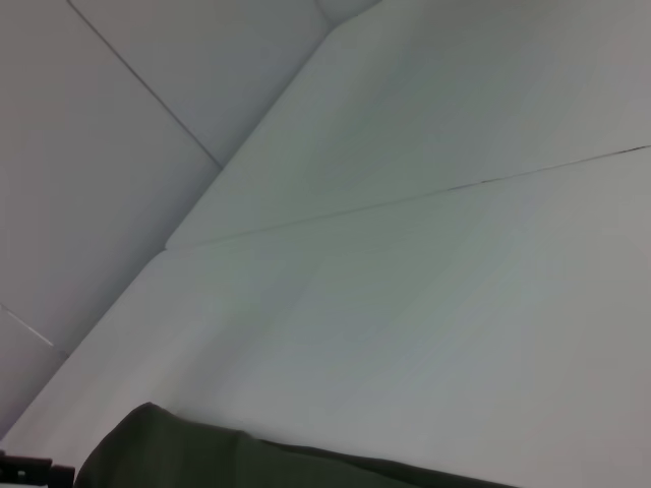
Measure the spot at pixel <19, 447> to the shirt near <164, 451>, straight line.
~34.6 cm
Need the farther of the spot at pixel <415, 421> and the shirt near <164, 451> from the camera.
The shirt near <164, 451> is deeper.
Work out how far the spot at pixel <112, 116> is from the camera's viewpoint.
Depth: 95.5 cm.
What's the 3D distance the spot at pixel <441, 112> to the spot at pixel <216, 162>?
It comes to 52.5 cm.
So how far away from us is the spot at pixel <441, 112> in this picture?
That's 64.4 cm.
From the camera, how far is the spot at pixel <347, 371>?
43.8 cm or so.
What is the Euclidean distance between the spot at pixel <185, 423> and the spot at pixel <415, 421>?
About 22.5 cm, straight-line.
